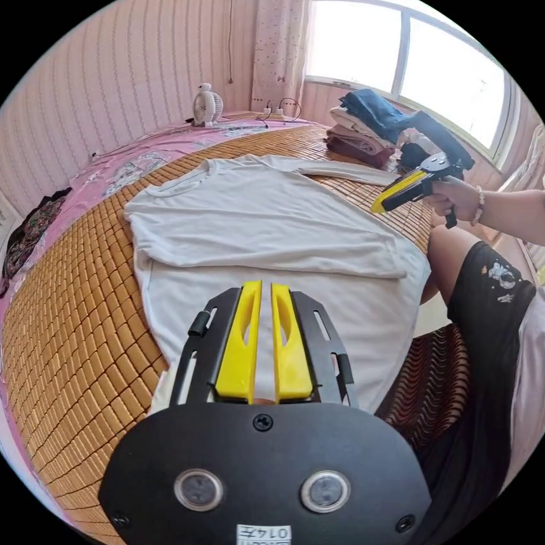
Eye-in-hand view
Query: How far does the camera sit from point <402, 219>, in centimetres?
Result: 48.5
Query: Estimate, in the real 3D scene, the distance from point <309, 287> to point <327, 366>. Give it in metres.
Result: 0.259
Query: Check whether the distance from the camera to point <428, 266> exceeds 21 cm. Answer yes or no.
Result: yes
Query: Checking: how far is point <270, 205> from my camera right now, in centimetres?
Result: 46.4
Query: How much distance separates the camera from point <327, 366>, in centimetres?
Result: 6.7
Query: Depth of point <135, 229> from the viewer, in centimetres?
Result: 37.6
